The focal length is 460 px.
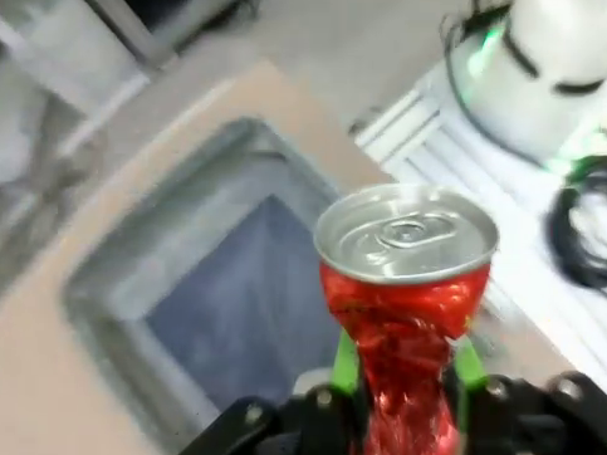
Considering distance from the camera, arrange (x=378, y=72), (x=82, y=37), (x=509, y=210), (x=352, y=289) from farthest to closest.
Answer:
(x=378, y=72) > (x=82, y=37) > (x=509, y=210) > (x=352, y=289)

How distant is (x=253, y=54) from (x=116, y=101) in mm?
517

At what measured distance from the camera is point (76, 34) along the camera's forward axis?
1.169 metres

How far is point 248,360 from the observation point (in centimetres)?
36.1

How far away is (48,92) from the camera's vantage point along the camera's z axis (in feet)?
4.945

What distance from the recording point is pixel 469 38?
538 millimetres

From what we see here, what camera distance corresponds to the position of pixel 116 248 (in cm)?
34.1

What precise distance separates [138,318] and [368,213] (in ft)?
1.005

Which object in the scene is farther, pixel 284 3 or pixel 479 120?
pixel 284 3

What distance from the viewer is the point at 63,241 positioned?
426 mm

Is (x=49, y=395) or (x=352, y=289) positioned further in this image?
(x=49, y=395)

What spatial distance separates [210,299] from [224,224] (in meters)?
0.065

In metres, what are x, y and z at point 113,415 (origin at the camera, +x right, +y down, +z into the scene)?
(-0.178, 0.175, 0.376)

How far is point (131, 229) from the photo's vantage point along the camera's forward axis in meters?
0.340

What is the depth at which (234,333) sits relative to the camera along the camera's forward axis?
1.208ft

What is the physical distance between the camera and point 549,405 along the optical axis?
0.309 feet

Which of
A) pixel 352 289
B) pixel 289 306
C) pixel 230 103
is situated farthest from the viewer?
pixel 230 103

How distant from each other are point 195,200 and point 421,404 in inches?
11.62

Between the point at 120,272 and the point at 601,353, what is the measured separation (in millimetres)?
521

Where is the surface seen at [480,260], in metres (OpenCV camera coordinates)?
(0.046, 0.009, 0.111)

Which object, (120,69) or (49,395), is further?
(120,69)

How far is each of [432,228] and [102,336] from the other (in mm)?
306

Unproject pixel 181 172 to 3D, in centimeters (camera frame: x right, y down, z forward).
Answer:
(-9.2, -4.1, 33.5)
